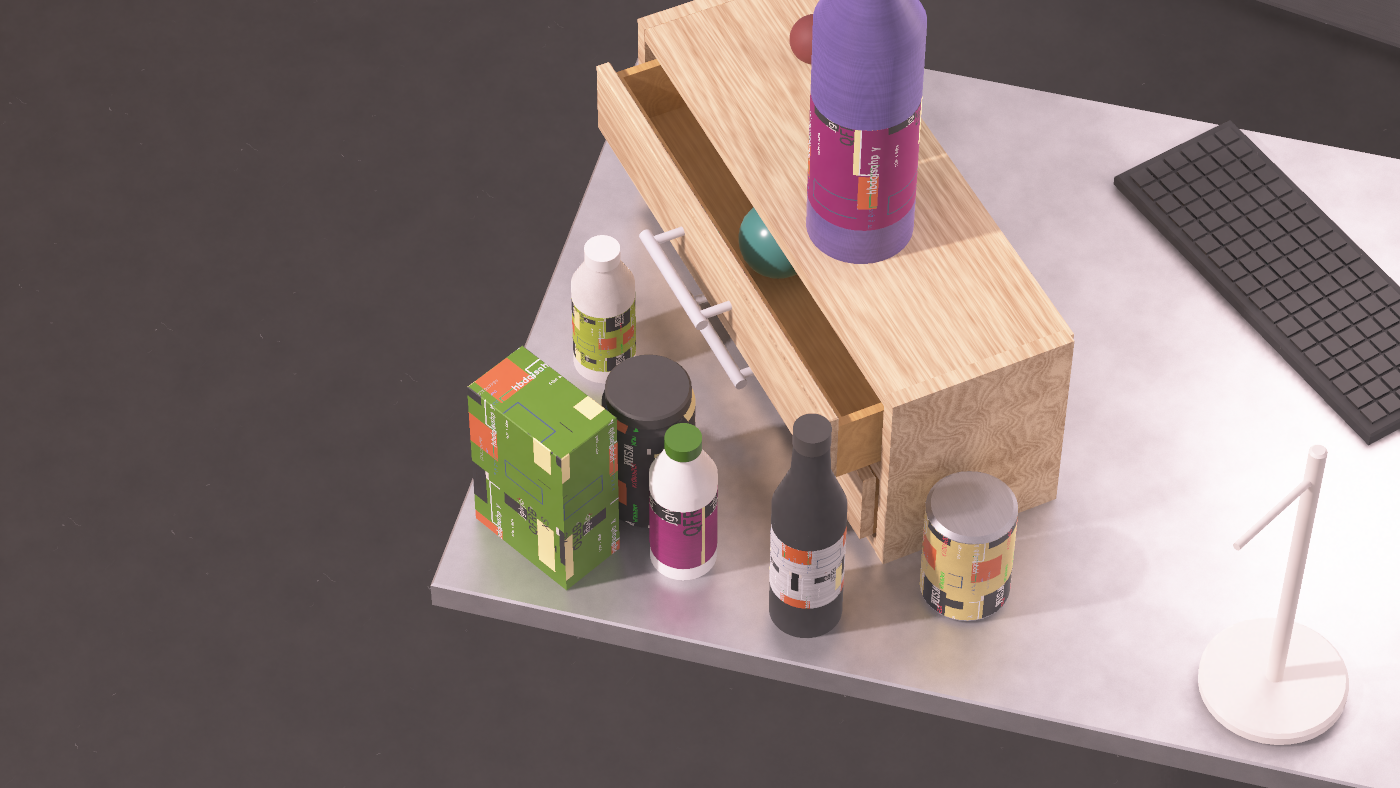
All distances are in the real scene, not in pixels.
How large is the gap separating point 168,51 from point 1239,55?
1351 mm

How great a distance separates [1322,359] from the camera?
10.889 feet

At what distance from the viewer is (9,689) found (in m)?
4.271

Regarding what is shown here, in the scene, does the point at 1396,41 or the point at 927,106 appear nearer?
the point at 927,106

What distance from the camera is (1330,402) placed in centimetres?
330.2

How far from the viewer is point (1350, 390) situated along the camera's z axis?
3.298 meters

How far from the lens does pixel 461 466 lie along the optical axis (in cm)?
447.5

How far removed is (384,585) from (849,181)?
143.1 centimetres

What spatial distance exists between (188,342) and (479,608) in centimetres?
148.5

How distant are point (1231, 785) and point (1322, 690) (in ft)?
3.647

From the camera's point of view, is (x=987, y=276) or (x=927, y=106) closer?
(x=987, y=276)

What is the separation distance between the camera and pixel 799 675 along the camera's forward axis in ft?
10.313

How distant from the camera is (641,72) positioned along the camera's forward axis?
3.324 metres

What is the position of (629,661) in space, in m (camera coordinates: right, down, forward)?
(-0.078, 0.296, 4.297)

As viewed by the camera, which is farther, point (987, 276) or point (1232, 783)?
point (1232, 783)

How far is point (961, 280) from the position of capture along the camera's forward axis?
3.130 m

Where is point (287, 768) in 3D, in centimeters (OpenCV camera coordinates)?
(-44.6, 40.5, 420.5)

